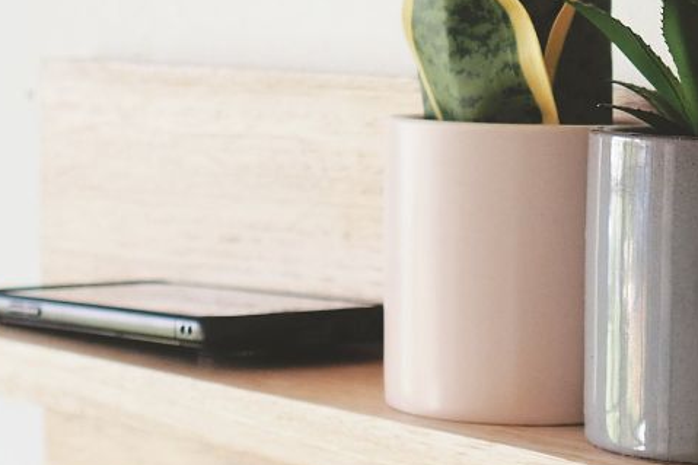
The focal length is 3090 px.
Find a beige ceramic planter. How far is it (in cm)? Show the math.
Location: (483, 270)
Opposite edges: (480, 123), (490, 424)
Size in pixels = sqrt((490 - 480)^2 + (424 - 123)^2) = 301 px
Physical size ≈ 9.5 cm
Depth = focal length * physical size / size in pixels = 3090 * 9.5 / 301 = 97.5 cm
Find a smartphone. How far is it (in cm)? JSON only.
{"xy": [198, 319], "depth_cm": 106.1}
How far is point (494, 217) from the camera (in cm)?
97.7
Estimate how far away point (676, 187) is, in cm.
90.4
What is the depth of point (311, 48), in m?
1.211
